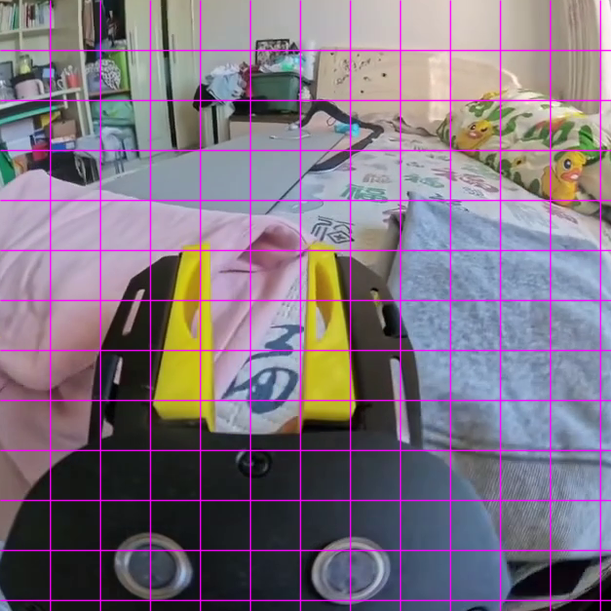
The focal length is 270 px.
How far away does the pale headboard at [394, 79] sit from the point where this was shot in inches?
about 71.0 in
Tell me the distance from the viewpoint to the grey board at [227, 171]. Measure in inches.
about 25.1 in
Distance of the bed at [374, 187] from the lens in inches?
about 25.4 in
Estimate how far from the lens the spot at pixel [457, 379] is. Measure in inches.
about 8.1 in
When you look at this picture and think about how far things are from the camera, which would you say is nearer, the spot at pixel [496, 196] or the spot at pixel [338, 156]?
the spot at pixel [496, 196]
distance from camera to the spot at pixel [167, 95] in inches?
about 84.1 in
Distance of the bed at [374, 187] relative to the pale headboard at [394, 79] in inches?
about 81.5 in
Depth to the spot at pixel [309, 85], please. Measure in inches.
about 79.9 in
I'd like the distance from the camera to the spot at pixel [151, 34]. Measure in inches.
about 61.2 in
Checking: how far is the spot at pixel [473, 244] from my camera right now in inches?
about 13.1 in
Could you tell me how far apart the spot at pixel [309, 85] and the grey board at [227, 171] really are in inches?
about 86.3 in
